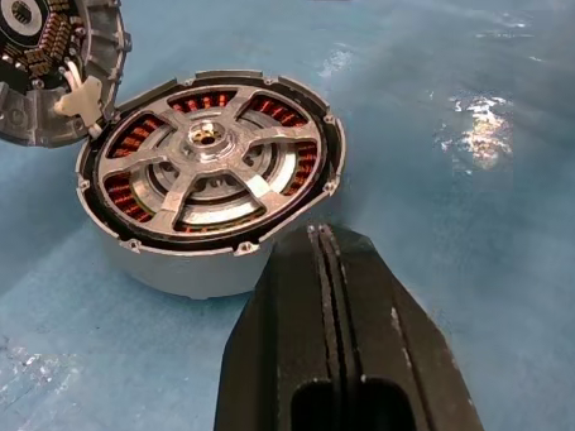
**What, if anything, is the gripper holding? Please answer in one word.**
Nothing

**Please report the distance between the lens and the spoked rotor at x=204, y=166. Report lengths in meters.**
0.16

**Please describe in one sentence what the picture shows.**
The picture shows an opened round metal motor-like device with copper windings and a spoked centre on a glossy blue surface, with a second metal part beside it and a dark gripper in the foreground.

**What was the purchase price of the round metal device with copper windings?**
The photo does not reveal the purchase price of the device.

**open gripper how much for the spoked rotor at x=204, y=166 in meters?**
0.08

